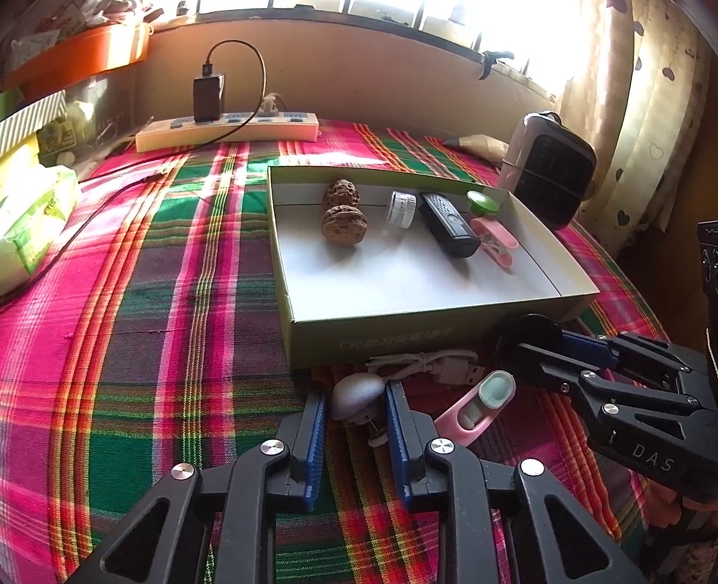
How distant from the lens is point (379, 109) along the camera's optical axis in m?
0.512

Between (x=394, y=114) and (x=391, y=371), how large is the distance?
0.557m

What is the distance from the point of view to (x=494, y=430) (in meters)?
0.128

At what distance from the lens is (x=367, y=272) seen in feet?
0.611

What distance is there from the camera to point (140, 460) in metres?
0.084

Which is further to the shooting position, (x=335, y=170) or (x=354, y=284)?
(x=335, y=170)

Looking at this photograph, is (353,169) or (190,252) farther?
(353,169)

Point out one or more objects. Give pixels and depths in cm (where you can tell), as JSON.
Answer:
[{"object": "pink-and-teal clip", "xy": [480, 406], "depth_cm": 11.5}, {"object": "white USB cable", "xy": [427, 363]}, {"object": "white cap", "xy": [401, 209], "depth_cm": 21.5}, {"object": "tissue pack", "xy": [21, 227]}, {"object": "power strip", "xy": [229, 128], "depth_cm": 31.1}, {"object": "black remote", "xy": [449, 223], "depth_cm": 21.2}]

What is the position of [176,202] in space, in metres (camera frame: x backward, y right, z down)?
(-0.209, -0.152, -0.079)

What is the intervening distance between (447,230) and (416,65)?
47.1 cm

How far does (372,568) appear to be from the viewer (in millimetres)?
76

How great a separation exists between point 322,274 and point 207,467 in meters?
0.122

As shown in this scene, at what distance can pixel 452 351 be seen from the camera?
5.48 inches

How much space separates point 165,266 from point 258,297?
7.2 centimetres

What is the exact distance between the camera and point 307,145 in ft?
1.108

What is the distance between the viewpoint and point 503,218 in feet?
0.935

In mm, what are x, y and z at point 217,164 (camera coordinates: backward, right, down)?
(-270, -148, -138)

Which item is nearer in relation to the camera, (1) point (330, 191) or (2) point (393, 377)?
(2) point (393, 377)
